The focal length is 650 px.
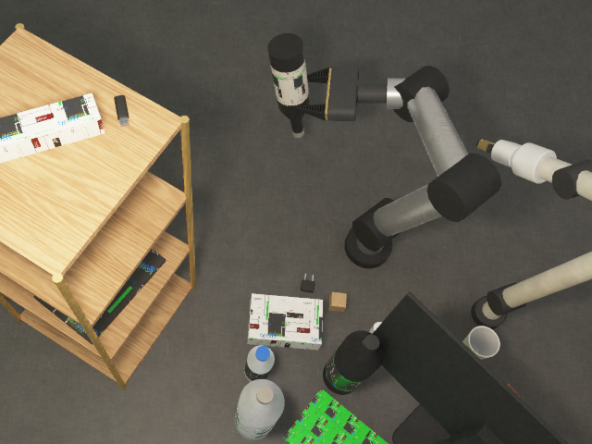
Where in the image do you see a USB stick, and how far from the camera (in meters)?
(121, 110), 0.909 meters

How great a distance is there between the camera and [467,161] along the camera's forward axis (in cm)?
120.0

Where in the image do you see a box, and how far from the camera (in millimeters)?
(28, 132), 843 millimeters

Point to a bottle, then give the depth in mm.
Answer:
(289, 78), 1413 mm

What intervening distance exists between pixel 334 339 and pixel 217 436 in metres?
0.352

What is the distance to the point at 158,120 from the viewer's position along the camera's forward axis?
0.921 meters

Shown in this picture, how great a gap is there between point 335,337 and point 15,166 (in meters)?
0.922

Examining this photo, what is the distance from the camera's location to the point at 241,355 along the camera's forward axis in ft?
4.999

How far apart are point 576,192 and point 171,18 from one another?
1.245 metres

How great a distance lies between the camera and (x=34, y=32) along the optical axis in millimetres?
1838

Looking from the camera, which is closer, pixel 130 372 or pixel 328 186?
pixel 130 372

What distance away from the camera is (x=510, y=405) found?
112.6 cm

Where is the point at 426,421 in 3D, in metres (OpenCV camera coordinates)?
(0.297, 0.454, 1.505)

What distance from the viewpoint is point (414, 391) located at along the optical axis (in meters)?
1.413

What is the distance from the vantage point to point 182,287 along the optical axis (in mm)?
1563

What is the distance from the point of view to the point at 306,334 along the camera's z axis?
1.506m

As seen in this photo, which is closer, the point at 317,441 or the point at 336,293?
the point at 317,441

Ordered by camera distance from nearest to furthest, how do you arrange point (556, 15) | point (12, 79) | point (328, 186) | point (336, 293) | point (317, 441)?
point (12, 79) → point (317, 441) → point (336, 293) → point (328, 186) → point (556, 15)

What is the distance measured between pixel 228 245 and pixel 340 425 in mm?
509

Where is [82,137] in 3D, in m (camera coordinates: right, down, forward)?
(-0.295, -0.117, 0.887)
